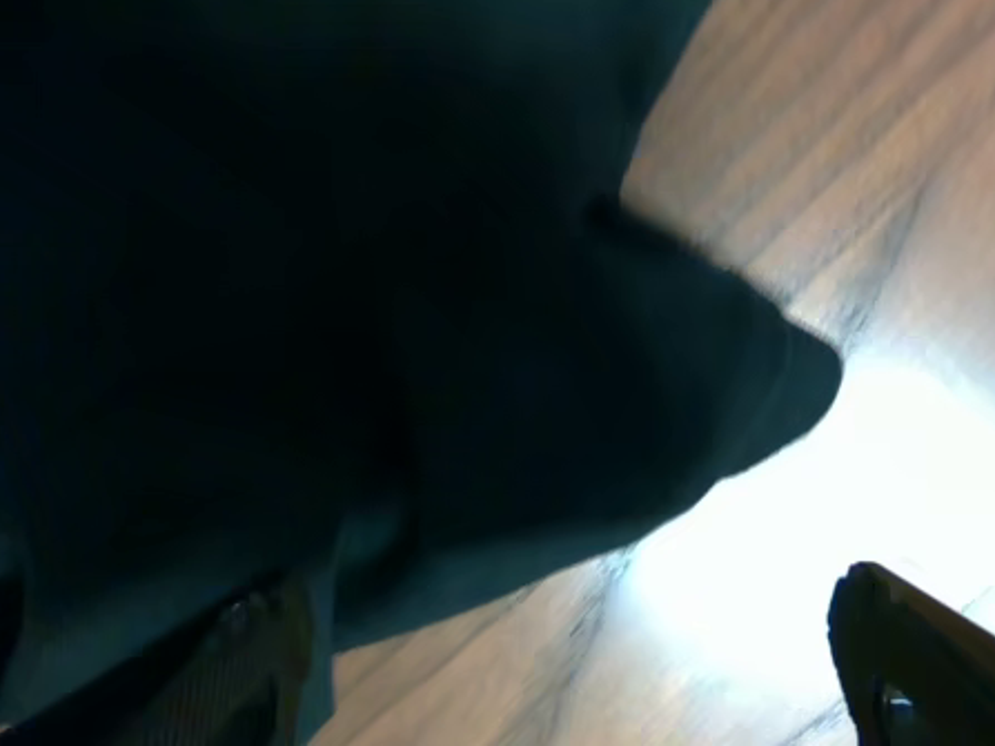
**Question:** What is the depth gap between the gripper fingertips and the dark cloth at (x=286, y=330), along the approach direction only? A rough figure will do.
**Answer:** Approx. 50 millimeters

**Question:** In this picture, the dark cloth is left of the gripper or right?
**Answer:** Left

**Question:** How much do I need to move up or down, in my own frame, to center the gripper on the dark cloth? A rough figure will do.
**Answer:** 16 millimeters up

